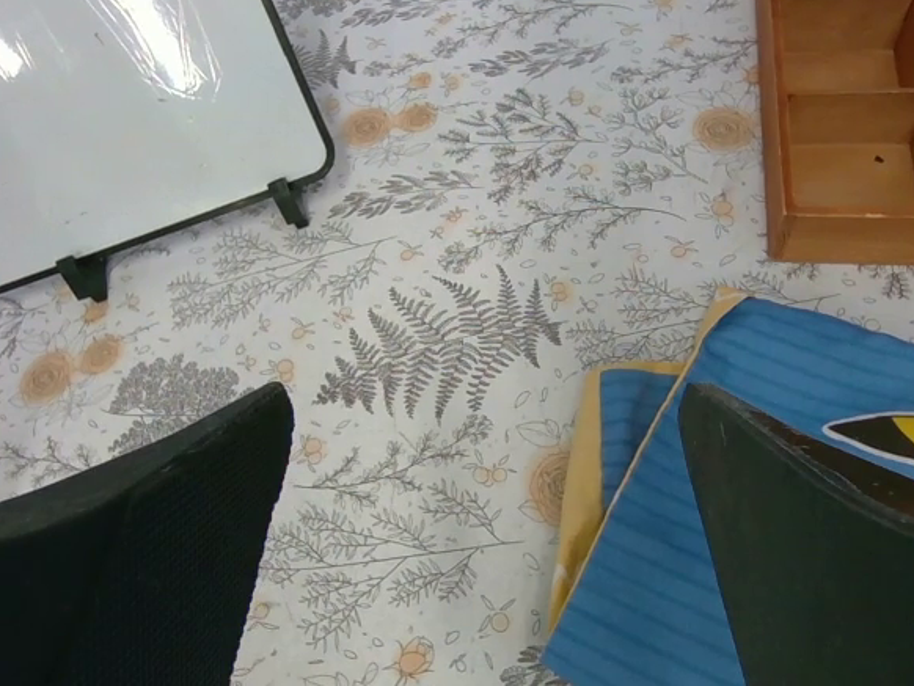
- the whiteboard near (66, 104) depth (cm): 43.0
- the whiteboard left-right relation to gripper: left
